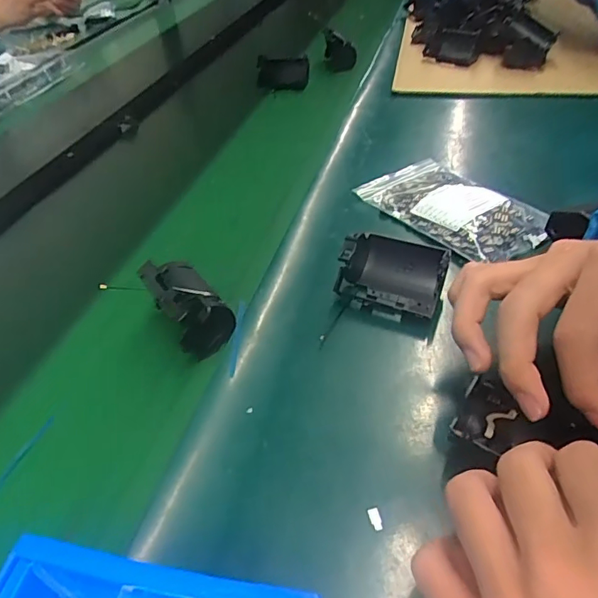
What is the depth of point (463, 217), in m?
0.422
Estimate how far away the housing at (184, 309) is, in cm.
35.0
